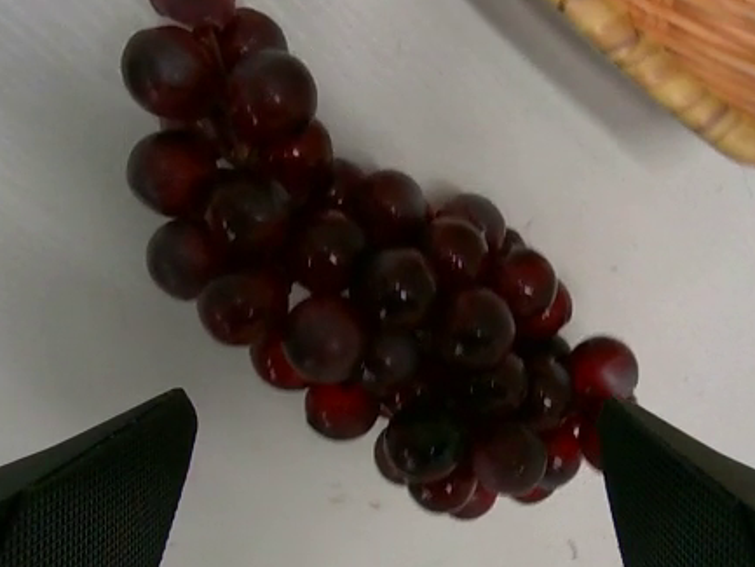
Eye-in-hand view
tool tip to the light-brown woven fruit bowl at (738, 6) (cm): 12.6
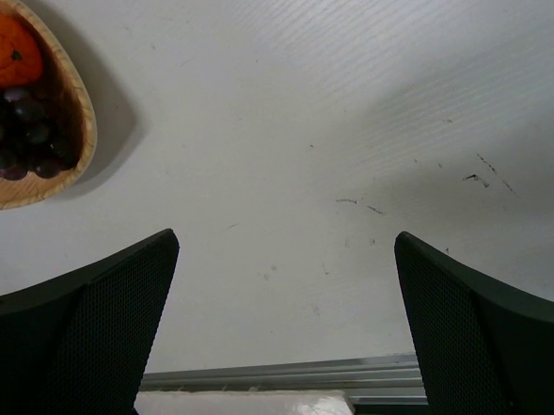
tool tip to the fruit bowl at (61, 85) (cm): 29.5
